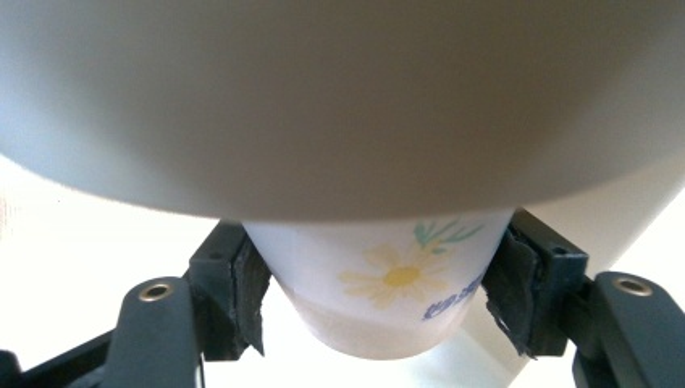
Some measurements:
Is the spot at (215,354) at a shallower depth than the spot at (322,366)?
1) Yes
2) No
Answer: 1) Yes
need distance the spot at (128,307) to the lowest cup at pixel (388,283)
1) 2 inches
2) 4 inches
3) 7 inches
4) 3 inches
Answer: 1) 2 inches
Is it the case that the lowest cup at pixel (388,283) is closer to the camera than the spot at (97,227)?
1) Yes
2) No
Answer: 1) Yes
The spot at (420,267) further away than the spot at (57,306)?
1) No
2) Yes
Answer: 1) No
Less than 5 inches between the lens and the spot at (128,307)?
1) Yes
2) No
Answer: 1) Yes
What's the depth to the spot at (414,301)?
1) 2 inches
2) 3 inches
3) 4 inches
4) 1 inch
Answer: 2) 3 inches
If you measured straight from the spot at (57,306) to the spot at (420,267) with a ruler, what would you get?
1) 9 inches
2) 14 inches
Answer: 1) 9 inches
